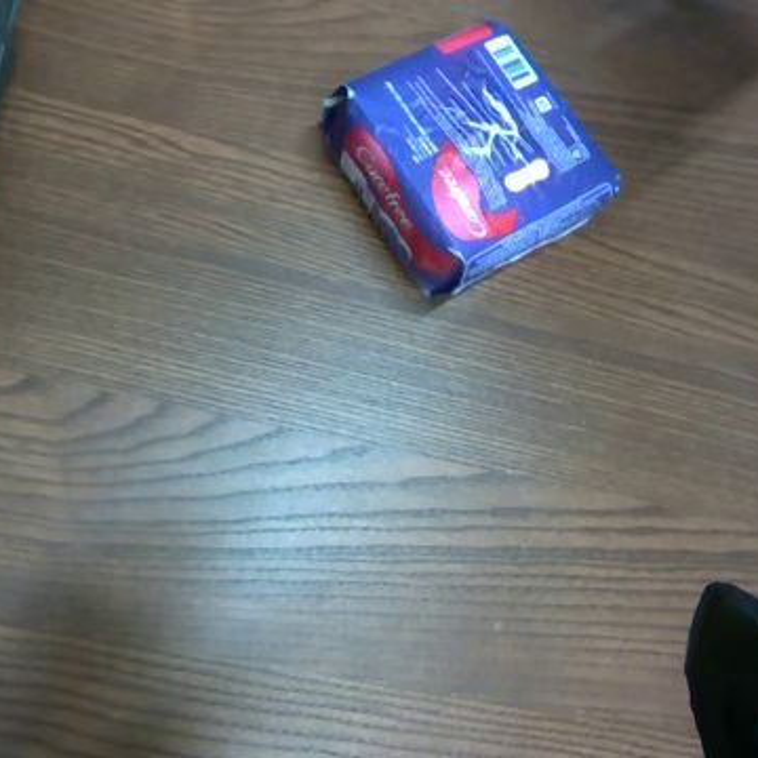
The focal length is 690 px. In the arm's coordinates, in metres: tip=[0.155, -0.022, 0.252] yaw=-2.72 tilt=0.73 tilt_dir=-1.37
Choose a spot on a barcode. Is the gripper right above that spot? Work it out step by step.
Barcode: at (500, 45)
Where the gripper would land: (215, 572)
Offset right in the picture ~ 0.142 m
Offset up in the picture ~ 0.289 m
Picture right, in the arm's axes = (cos(yaw), sin(yaw)) = (cos(-2.72), sin(-2.72)) = (-0.912, -0.409)
Picture up, in the arm's axes = (-sin(yaw), cos(yaw)) = (0.409, -0.912)
Move = offset right * picture right + offset up * picture up = 0.142 * (-0.912, -0.409) + 0.289 * (0.409, -0.912) = (-0.011, -0.322) m
Goal = tip + move = (0.155, -0.022) + (-0.011, -0.322) = (0.144, -0.344) m
Distance to move = sqrt((-0.011)**2 + (-0.322)**2) = 0.322 m
Lined up (within 0.02 m)? 0.322 >= 0.02, so no
